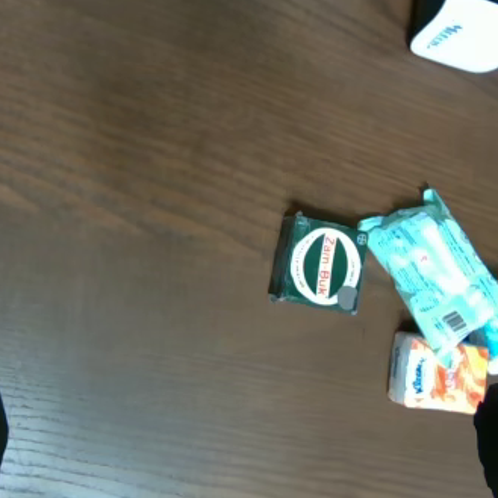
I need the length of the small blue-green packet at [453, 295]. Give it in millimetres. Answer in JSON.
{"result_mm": 105}
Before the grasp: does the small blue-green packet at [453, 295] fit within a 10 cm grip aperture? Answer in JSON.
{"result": true}
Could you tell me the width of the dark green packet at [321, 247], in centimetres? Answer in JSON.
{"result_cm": 6.5}
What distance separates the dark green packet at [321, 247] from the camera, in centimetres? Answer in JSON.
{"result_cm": 35.8}
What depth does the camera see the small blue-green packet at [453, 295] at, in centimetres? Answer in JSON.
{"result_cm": 37.3}
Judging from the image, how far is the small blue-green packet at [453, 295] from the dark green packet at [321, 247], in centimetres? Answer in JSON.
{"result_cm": 11.1}
